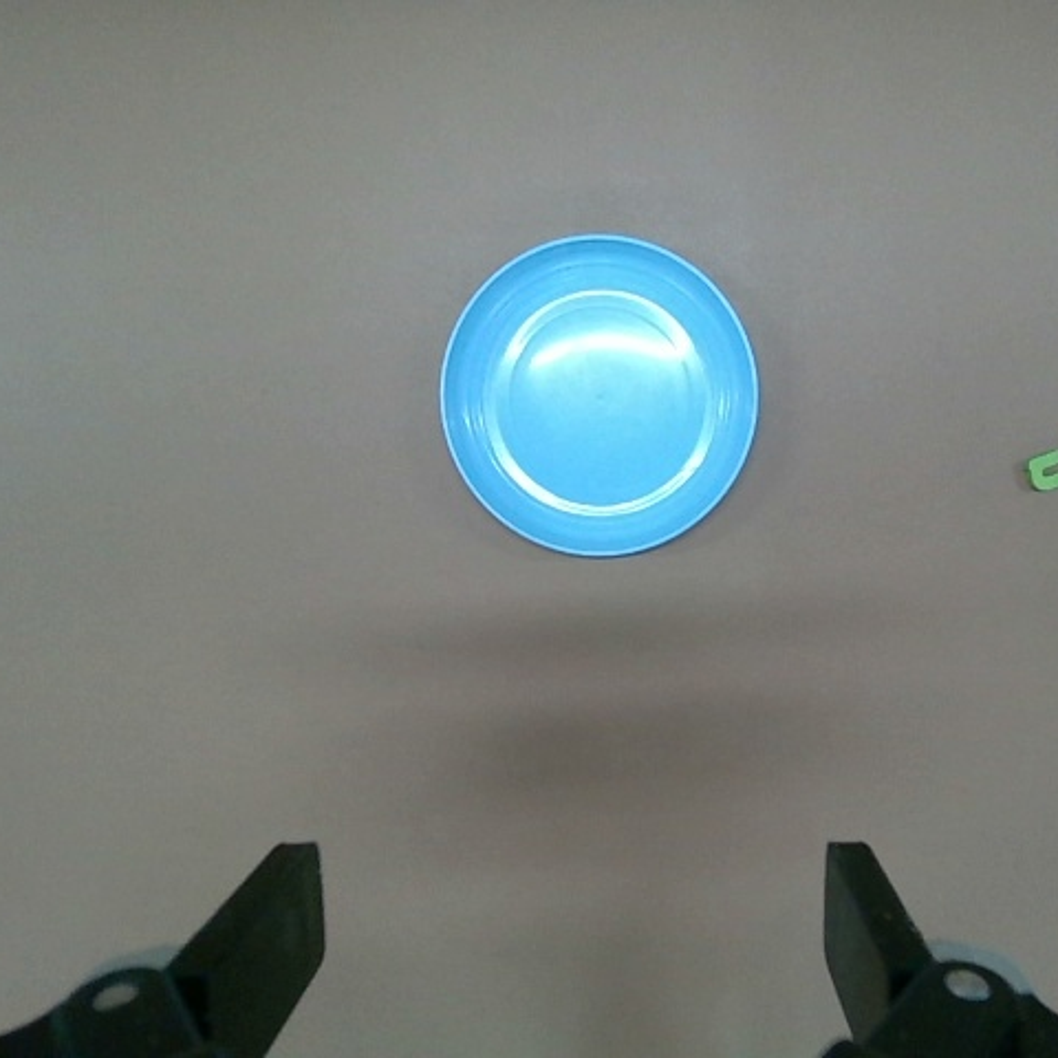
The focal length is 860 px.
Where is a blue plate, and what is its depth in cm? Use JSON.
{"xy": [602, 397], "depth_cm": 55.0}
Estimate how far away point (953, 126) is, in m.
0.53
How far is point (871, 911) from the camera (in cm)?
12.4
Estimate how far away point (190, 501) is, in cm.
56.2
